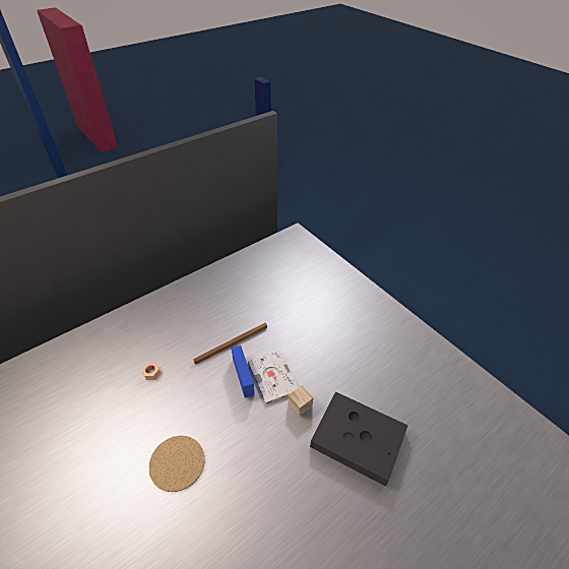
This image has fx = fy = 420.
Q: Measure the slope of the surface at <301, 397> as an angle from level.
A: 1 degree.
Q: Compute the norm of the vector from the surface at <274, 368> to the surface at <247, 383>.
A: 4 inches.
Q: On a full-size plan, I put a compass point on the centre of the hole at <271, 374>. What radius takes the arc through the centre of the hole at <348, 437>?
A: 8 inches.
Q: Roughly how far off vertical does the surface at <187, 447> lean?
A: 90 degrees.
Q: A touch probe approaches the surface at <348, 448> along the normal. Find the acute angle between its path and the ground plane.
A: 90 degrees.
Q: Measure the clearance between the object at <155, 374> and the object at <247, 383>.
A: 6 inches.
